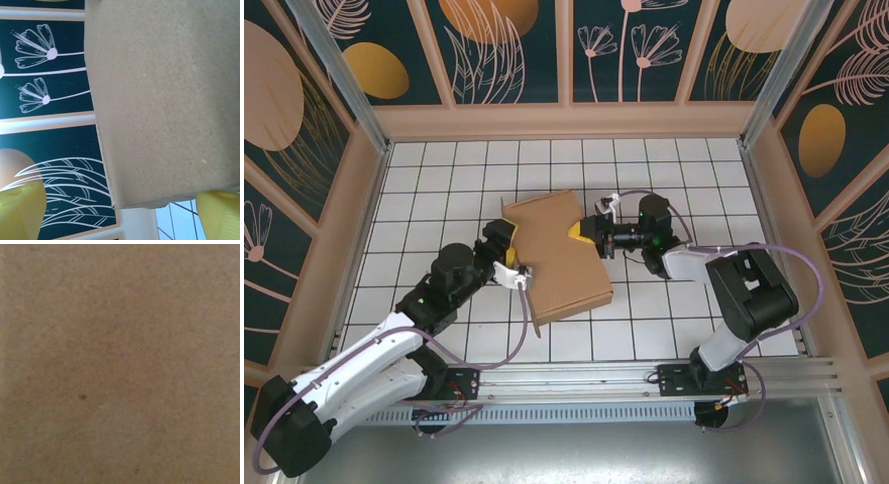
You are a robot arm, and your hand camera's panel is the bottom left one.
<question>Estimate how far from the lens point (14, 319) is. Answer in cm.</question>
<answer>~5.1 cm</answer>
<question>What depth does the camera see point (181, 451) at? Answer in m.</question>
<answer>~0.054 m</answer>
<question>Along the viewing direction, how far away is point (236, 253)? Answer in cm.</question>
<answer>~5.0 cm</answer>
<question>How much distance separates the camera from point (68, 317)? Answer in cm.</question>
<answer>~5.1 cm</answer>
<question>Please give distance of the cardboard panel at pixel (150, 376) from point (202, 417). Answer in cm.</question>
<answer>~1.2 cm</answer>
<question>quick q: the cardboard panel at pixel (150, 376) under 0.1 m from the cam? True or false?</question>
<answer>true</answer>
